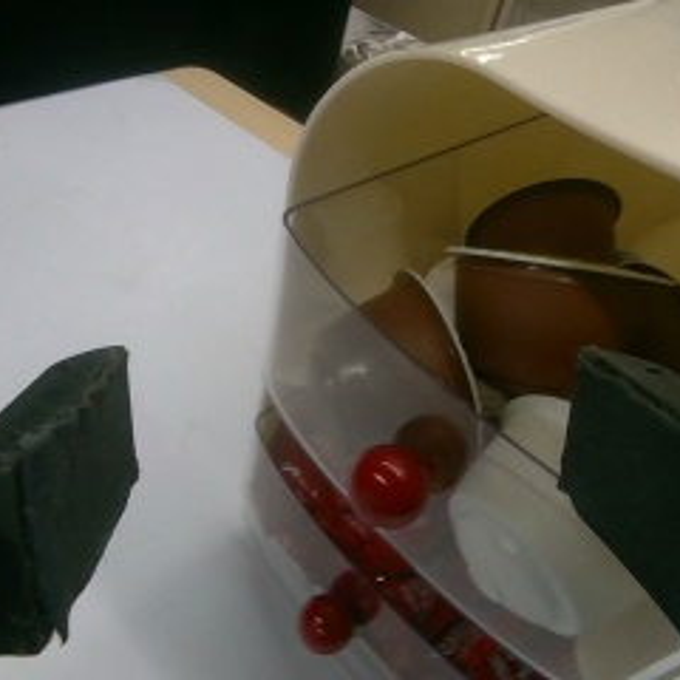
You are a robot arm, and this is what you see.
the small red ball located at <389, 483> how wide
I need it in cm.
1.5 centimetres

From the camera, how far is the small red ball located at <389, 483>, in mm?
123 millimetres

